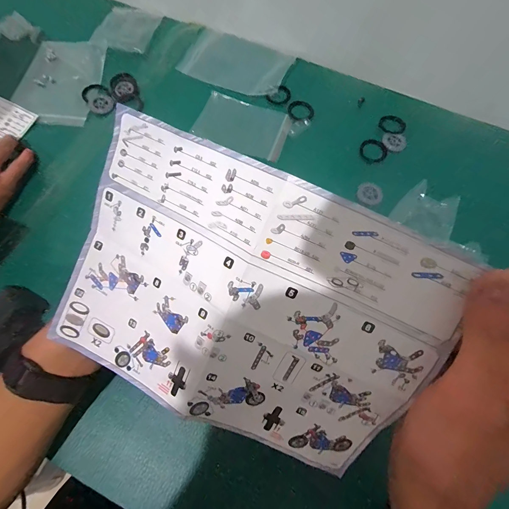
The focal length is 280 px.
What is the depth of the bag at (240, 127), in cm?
39.8
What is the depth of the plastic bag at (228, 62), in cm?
44.0
